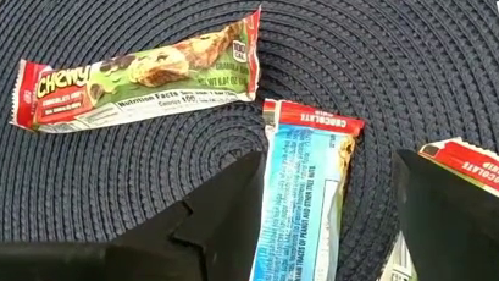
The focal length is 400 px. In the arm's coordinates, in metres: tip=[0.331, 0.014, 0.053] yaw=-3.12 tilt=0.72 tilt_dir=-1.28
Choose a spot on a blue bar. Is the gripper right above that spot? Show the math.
Blue bar: at (304, 208)
Going straight down, the gripper lands at: (348, 191)
Error right in the picture ≈ -0.016 m
Error up in the picture ≈ -0.007 m
Picture right, in the arm's axes = (cos(yaw), sin(yaw)) = (cos(-3.12), sin(-3.12)) = (-1.000, -0.022)
Picture up, in the arm's axes = (-sin(yaw), cos(yaw)) = (0.022, -1.000)
Move = error right * picture right + error up * picture up = -0.016 * (-1.000, -0.022) + (-0.007) * (0.022, -1.000) = (0.016, 0.007) m
Target = tip + move = (0.331, 0.014) + (0.016, 0.007) = (0.347, 0.021) m
Distance to move = sqrt(0.016^2 + 0.007^2) = 0.017 m
Lined up (within 0.02 m)? 0.017 < 0.02, so yes
